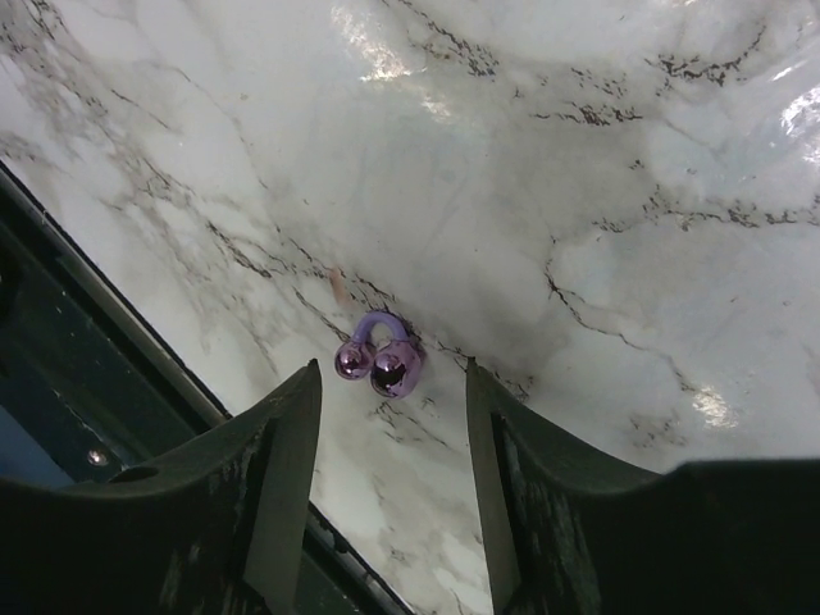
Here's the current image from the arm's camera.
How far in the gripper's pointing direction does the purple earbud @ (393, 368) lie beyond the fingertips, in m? around 0.006 m
